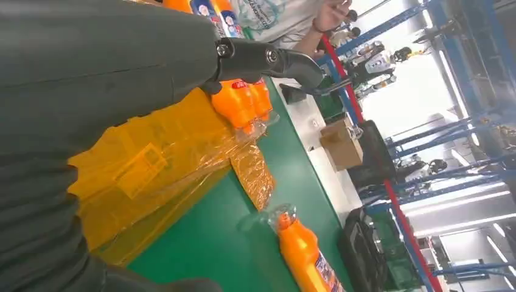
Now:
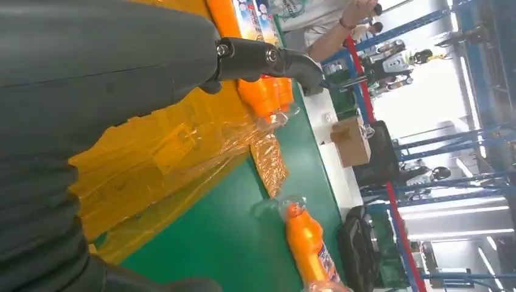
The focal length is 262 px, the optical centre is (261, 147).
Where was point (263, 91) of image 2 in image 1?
[237, 102]
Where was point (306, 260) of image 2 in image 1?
[303, 272]
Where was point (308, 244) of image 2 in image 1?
[303, 255]
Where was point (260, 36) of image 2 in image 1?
hidden
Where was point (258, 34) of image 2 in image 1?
hidden
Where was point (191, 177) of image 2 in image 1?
[165, 199]
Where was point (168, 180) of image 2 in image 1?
[137, 204]
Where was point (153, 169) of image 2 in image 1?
[118, 194]
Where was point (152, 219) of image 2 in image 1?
[120, 248]
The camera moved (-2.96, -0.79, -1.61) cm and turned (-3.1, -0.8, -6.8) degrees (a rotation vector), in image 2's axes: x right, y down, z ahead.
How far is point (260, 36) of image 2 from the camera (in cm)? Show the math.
Same point in image 1: hidden, so can't triangulate
Estimated depth ≈ 49.4 cm
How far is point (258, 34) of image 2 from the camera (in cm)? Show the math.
Same point in image 1: hidden, so can't triangulate
Estimated depth ≈ 49.3 cm
